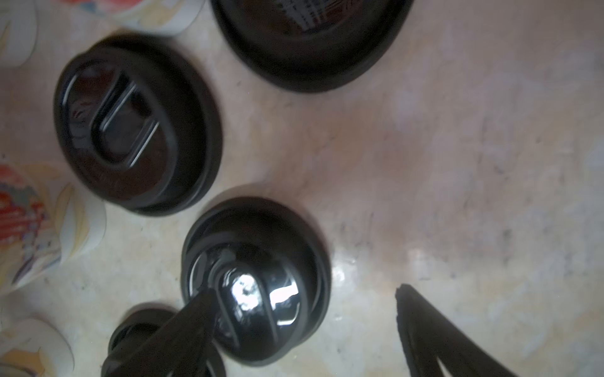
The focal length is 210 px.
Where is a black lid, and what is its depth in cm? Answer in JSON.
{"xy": [254, 254], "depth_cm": 10.8}
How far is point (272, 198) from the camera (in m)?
0.118
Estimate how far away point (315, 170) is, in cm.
11.2
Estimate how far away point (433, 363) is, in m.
0.079
